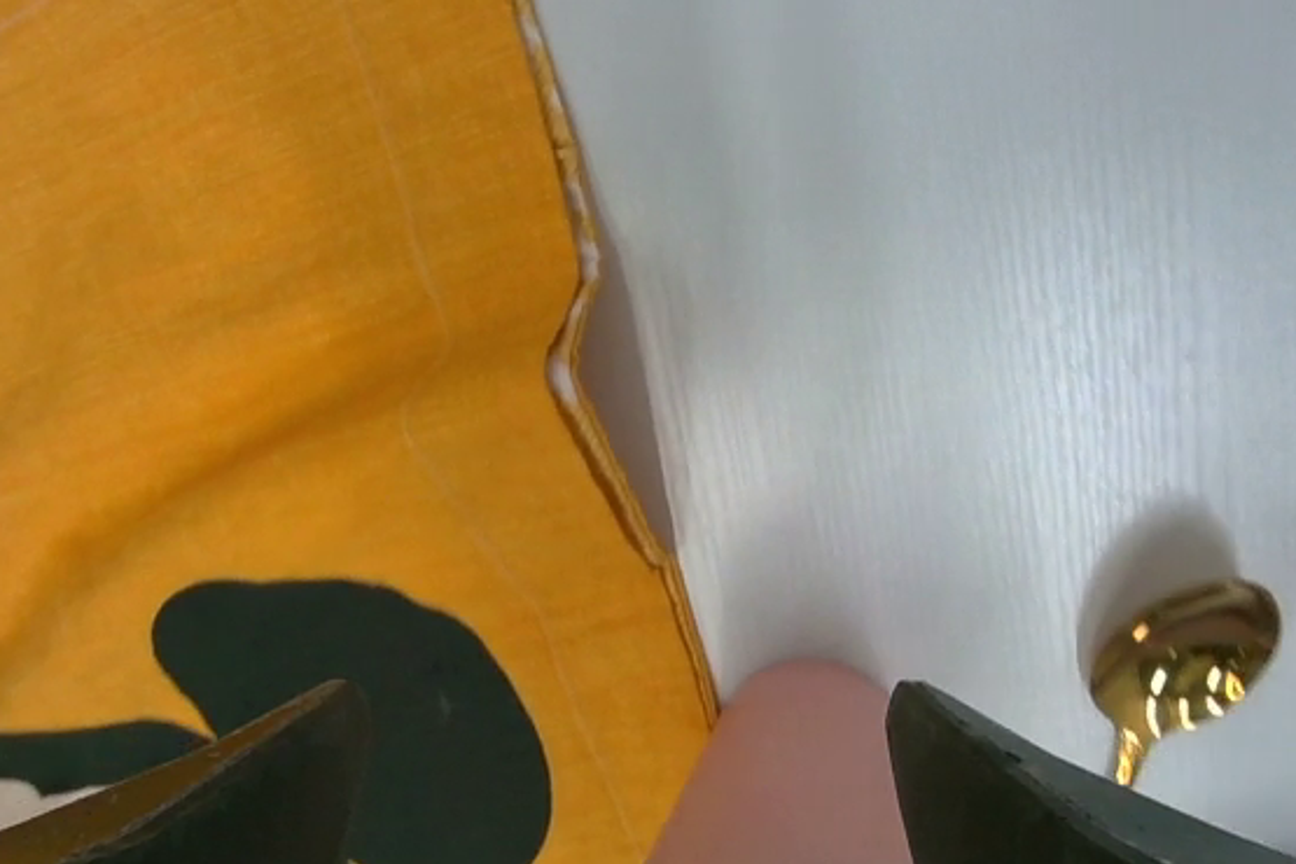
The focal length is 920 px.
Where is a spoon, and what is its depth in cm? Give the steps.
Location: (1168, 676)
Edge pixels: (1110, 718), (1269, 596)
Apparent size = √((1269 − 1110)² + (718 − 596)²) = 200 px
Physical size ≈ 5.6 cm
Distance from the camera = focal length × physical size ÷ apparent size = 920 × 5.6 ÷ 200 = 25.8 cm
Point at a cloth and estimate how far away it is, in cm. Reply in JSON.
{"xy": [251, 262], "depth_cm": 27.3}
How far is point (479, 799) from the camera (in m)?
0.343
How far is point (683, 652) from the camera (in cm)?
29.7
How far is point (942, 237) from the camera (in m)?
0.232
